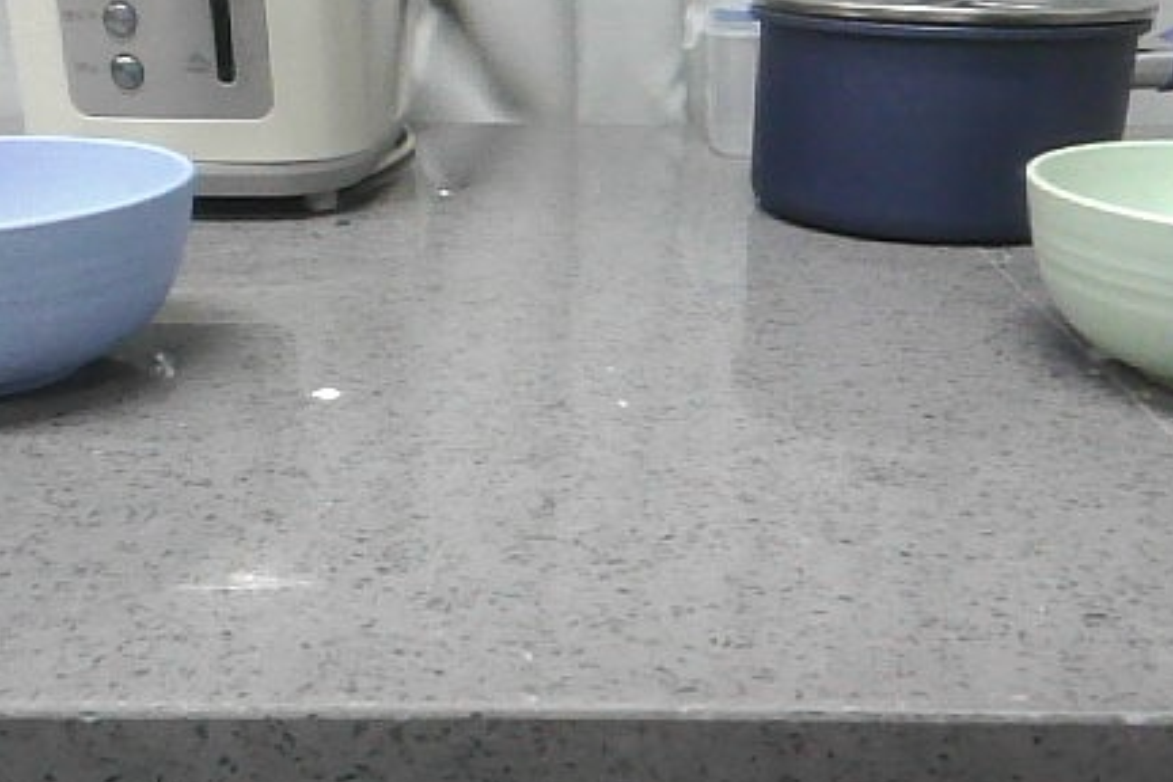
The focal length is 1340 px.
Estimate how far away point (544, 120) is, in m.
0.874
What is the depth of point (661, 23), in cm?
80.8
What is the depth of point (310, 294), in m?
0.595
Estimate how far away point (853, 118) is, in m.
0.538
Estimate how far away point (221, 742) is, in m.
0.246
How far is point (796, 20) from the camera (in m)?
0.544
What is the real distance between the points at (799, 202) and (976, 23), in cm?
9.8
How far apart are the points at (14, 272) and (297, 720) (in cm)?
16.8
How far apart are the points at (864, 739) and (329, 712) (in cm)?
9.8
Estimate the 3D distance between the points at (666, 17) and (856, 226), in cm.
32.1
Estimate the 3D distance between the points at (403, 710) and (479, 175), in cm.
69.9
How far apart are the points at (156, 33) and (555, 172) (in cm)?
37.4
